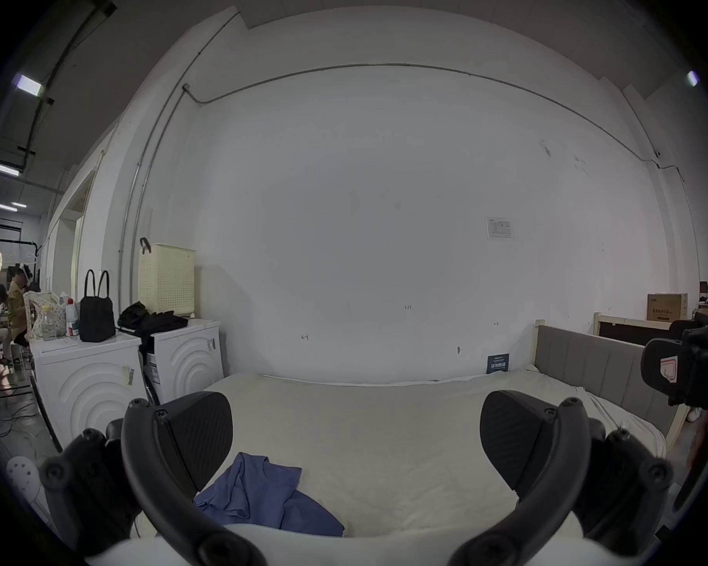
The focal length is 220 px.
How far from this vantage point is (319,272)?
137.3 cm

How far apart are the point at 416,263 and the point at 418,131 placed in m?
1.01

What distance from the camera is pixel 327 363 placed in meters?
1.34

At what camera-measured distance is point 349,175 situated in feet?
4.53

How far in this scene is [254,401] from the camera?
0.91 m

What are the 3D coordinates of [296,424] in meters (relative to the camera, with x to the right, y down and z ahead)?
(-0.238, 0.577, 0.760)

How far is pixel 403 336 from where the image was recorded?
130.1 cm

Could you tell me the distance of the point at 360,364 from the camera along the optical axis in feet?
4.33

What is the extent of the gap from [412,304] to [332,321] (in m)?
0.50

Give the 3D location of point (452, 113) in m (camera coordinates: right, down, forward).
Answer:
(0.787, -1.376, 1.316)

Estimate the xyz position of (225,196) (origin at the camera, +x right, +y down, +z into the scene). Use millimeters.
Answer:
(-1022, -692, 1484)

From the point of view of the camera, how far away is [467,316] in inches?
49.85

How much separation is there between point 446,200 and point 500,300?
753 millimetres

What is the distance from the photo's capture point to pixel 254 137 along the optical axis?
58.67 inches

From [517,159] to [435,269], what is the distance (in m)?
1.19

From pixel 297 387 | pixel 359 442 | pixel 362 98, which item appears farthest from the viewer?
pixel 362 98

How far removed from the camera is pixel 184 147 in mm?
1615

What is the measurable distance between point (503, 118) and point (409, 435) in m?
2.36

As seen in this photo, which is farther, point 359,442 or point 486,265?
point 486,265

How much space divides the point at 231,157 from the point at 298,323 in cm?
150.2

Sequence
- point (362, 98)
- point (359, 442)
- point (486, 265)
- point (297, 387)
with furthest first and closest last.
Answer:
point (362, 98) → point (486, 265) → point (297, 387) → point (359, 442)

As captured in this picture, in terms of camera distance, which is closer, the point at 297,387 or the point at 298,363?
the point at 297,387
